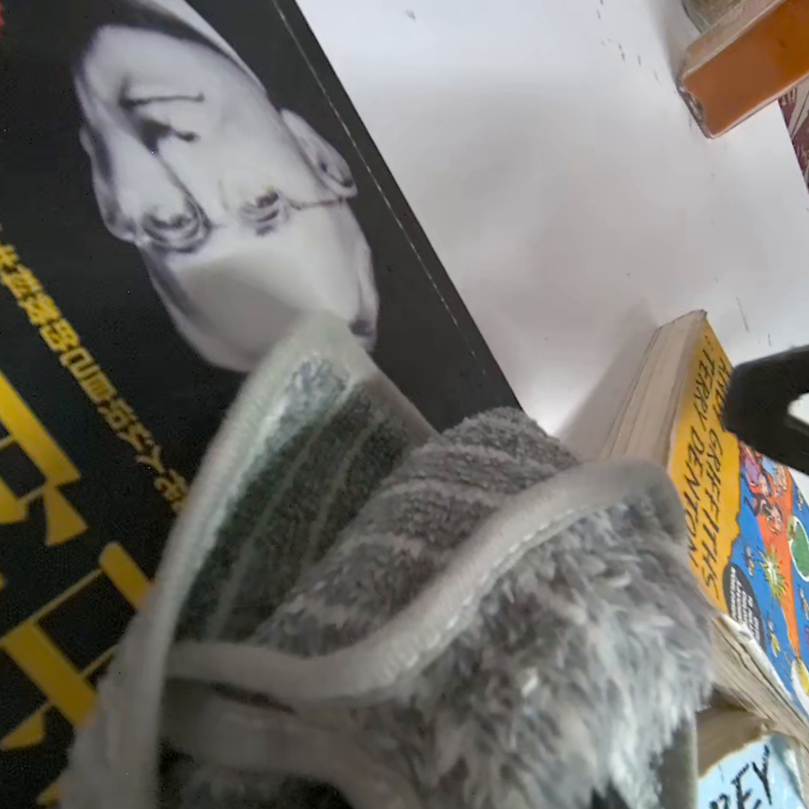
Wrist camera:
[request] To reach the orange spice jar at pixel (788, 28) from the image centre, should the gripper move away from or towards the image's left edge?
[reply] Away from
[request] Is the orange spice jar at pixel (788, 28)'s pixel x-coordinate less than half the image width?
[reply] No
